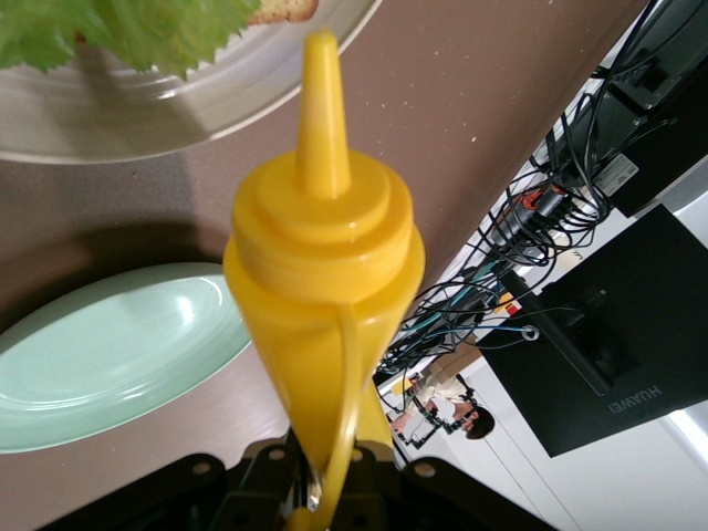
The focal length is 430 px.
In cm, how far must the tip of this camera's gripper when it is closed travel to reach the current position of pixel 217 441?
66.2

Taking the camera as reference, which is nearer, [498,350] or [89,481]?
[89,481]

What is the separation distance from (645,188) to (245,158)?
48.2cm

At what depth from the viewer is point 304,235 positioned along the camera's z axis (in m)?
0.10

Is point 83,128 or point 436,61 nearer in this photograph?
point 83,128

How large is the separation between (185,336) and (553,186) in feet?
1.86

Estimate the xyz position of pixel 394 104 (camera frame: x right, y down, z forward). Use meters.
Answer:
(0.024, -0.105, 0.274)

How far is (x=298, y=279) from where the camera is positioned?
4.11 inches

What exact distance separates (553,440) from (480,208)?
700 millimetres

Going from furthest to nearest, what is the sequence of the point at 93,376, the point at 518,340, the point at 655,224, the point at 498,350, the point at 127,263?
the point at 498,350, the point at 518,340, the point at 655,224, the point at 93,376, the point at 127,263

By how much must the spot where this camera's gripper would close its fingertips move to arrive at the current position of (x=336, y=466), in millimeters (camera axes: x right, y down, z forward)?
(6, -13, -64)

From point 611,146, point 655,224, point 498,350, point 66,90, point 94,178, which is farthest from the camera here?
point 498,350

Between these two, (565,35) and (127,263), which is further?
(565,35)

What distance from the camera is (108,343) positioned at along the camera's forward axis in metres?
0.29

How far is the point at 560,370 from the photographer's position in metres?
0.92

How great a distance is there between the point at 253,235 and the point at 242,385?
0.51 metres

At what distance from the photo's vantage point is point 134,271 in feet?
0.77

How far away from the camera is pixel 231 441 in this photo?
811 millimetres

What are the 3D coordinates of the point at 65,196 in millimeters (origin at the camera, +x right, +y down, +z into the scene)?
(-128, -31, 187)

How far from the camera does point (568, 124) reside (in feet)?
1.61

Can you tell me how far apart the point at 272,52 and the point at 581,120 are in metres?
0.44

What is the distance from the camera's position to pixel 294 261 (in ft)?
0.34

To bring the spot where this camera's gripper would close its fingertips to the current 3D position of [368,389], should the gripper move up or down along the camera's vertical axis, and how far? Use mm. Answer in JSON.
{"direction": "up", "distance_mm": 19}

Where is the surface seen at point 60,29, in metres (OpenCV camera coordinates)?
(-0.083, -0.067, 0.119)

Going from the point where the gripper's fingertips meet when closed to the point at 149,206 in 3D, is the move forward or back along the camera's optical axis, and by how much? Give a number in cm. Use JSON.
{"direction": "forward", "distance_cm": 5.7}

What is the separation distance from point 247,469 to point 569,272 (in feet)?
2.92

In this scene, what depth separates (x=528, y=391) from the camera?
1.00 metres
